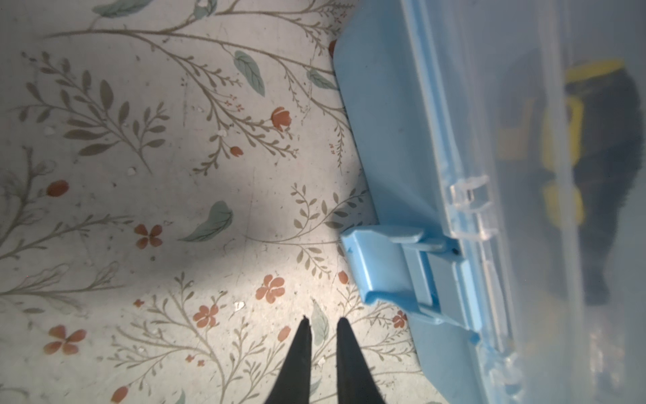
What depth does the camera see the spot at column 315, row 368 at? Answer: Roughly 15.2 cm
Can you estimate how far the spot at column 312, row 151 is from the floral table at column 140, row 175? Answer: Roughly 8.8 cm
Of the spot at column 312, row 151 and the floral table at column 140, row 175, is the latter farther from the camera? Write 1 for yes and 0 for no. Answer: 0
please estimate depth for the spot at column 141, row 308 Answer: Roughly 11.4 cm
